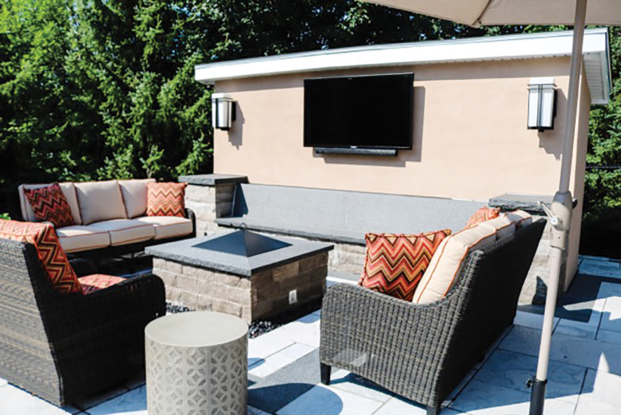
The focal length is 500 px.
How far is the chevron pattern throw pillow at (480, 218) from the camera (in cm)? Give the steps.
Edges: (466, 224), (500, 210)
True size: about 27.0 cm
Size in the image = sqrt((500 - 466)^2 + (224 - 210)^2) = 37 px
Depth = focal length * true size / size in the image = 500 * 27.0 / 37 = 364.9 cm
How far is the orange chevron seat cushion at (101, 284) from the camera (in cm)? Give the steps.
Edges: (82, 290), (123, 277)
True size: about 29.2 cm
Size in the image = sqrt((123 - 82)^2 + (290 - 277)^2) = 43 px
Depth = focal length * true size / size in the image = 500 * 29.2 / 43 = 339.5 cm
